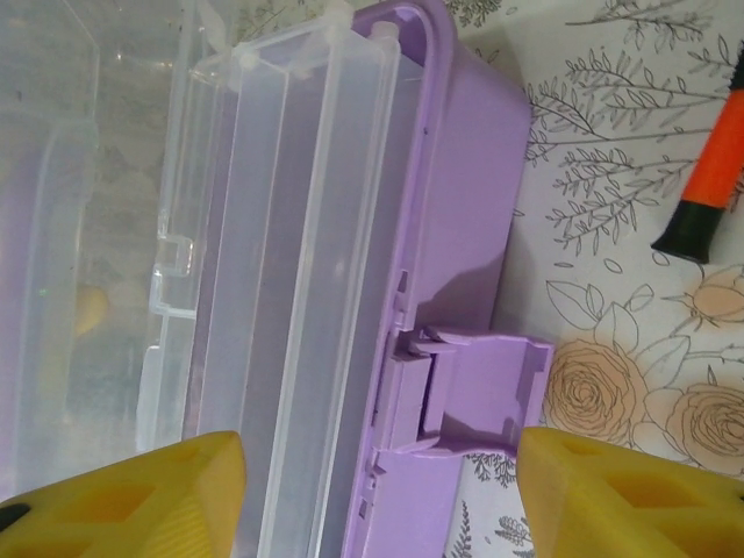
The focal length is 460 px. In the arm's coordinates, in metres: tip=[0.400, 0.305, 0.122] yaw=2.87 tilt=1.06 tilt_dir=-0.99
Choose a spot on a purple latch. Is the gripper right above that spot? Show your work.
Purple latch: at (488, 390)
Where the gripper would land: (623, 410)
Error right in the image ≈ -0.023 m
Error up in the image ≈ 0.008 m
Image right, in the arm's axes = (cos(yaw), sin(yaw)) = (cos(2.87), sin(2.87)) = (-0.963, 0.268)
Image up, in the arm's axes = (-sin(yaw), cos(yaw)) = (-0.268, -0.963)
Move = error right · image right + error up · image up = -0.023 · (-0.963, 0.268) + 0.008 · (-0.268, -0.963) = (0.020, -0.014) m
Goal = tip + move = (0.400, 0.305) + (0.020, -0.014) = (0.420, 0.291) m
Length of the move = √(0.020² + (-0.014)²) = 0.024 m
Lined up (within 0.02 m)? 0.024 ≥ 0.02, so no
